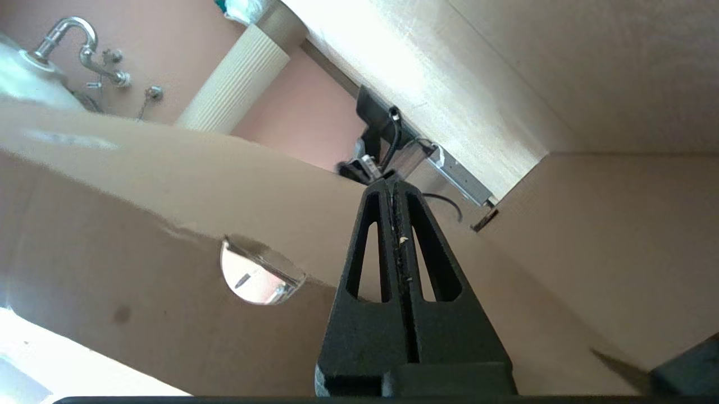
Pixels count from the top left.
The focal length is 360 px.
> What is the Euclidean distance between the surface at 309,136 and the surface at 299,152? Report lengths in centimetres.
Approx. 8.1 centimetres
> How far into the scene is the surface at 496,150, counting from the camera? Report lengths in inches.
Approx. 23.6 inches
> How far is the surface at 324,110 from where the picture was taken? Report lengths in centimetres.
Approx. 149.8 centimetres
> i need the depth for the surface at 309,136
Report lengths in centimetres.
Approx. 152.1 centimetres
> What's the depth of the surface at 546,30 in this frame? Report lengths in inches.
Approx. 8.8 inches
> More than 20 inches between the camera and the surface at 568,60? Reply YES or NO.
NO
